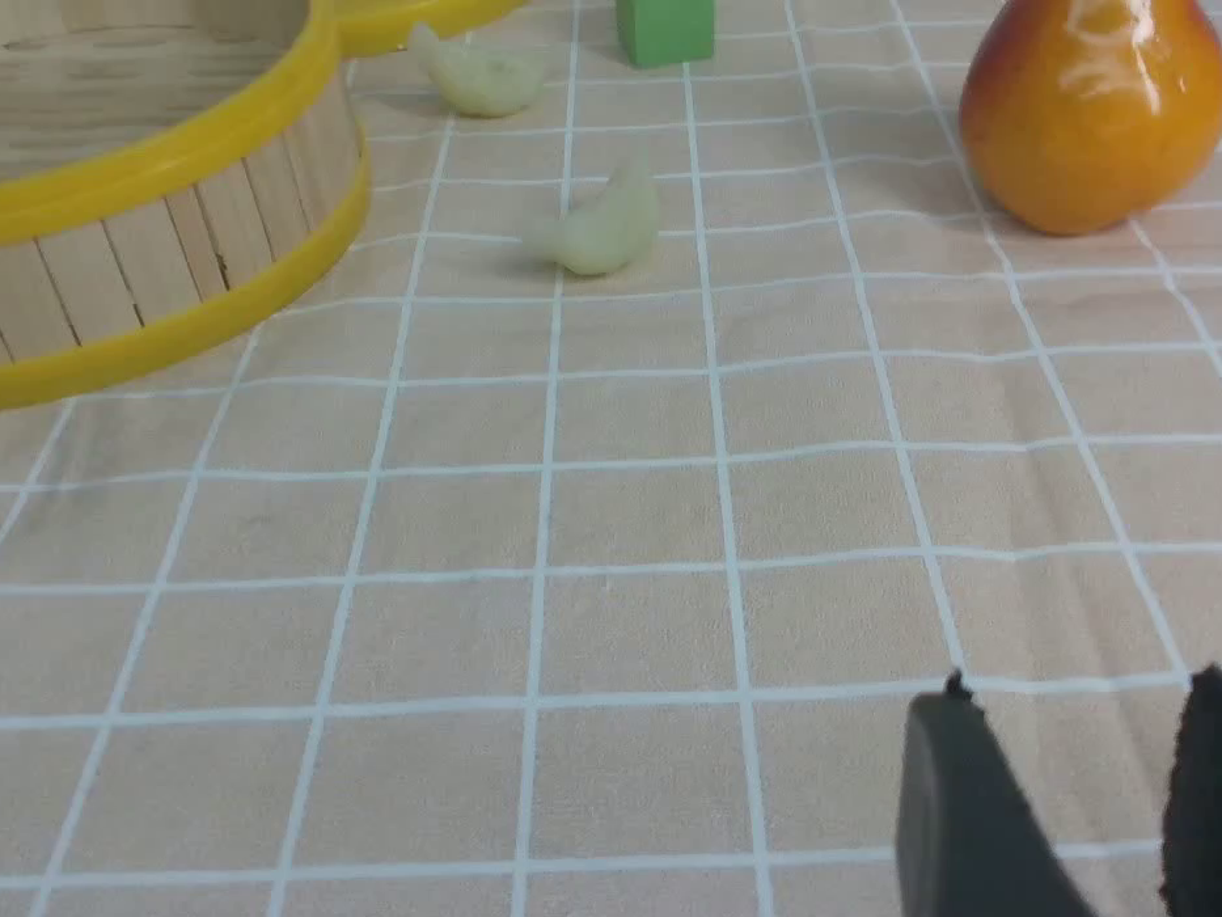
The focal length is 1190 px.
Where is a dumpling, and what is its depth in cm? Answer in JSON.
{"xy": [600, 227], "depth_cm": 40.9}
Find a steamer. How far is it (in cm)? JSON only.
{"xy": [75, 261], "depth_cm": 35.0}
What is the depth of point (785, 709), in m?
0.272
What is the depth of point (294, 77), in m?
0.381
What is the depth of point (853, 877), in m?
0.242
